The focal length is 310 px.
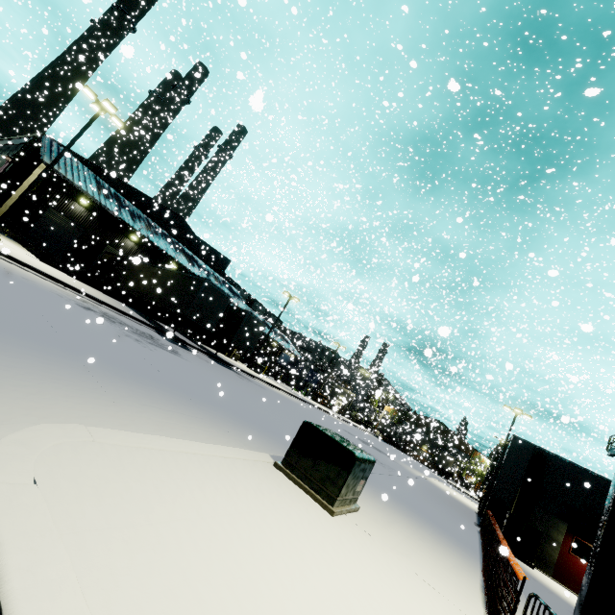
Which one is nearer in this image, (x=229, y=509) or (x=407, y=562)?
(x=229, y=509)

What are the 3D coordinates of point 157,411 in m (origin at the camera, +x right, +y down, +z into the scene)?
(-3.05, 2.11, 6.23)

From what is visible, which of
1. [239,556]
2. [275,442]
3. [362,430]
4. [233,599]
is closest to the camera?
[233,599]

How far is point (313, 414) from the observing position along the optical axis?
28188 millimetres

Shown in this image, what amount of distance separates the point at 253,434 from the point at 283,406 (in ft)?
39.0

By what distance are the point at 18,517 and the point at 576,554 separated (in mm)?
20521

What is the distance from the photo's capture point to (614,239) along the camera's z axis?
304 cm

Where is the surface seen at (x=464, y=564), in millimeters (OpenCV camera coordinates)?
(3660, 5989, 7164)

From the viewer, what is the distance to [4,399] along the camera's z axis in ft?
12.1

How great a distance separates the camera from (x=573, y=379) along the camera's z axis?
766 centimetres

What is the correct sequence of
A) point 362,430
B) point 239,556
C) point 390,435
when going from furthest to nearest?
point 390,435
point 362,430
point 239,556

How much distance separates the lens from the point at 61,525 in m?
2.17

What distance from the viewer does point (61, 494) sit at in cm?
242

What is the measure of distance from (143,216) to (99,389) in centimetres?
2874

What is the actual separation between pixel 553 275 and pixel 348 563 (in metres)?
4.80

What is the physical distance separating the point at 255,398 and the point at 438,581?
12.4 meters

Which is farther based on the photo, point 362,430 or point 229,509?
point 362,430

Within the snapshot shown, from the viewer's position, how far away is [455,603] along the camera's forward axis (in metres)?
4.71

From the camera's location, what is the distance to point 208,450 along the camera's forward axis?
16.1 feet

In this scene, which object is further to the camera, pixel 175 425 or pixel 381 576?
pixel 175 425

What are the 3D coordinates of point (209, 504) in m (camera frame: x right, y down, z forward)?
(-1.10, 2.24, 3.48)

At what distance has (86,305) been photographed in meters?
14.4

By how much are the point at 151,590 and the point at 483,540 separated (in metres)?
13.7
